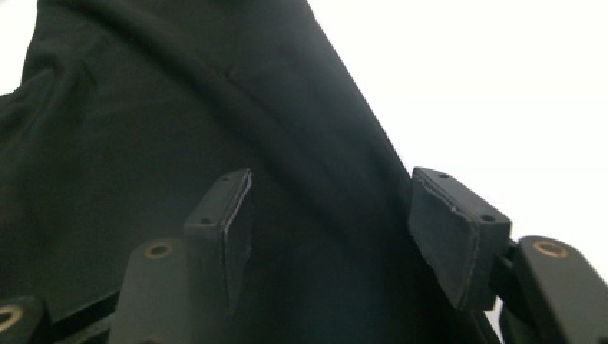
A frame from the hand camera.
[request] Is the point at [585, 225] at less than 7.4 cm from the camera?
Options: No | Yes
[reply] No
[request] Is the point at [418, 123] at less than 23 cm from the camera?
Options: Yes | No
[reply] Yes
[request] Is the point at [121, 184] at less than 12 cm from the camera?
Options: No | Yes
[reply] No
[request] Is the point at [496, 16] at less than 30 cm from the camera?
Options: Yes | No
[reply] Yes
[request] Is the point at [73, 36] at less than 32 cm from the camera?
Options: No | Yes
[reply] Yes
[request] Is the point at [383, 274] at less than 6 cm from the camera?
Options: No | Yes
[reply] No
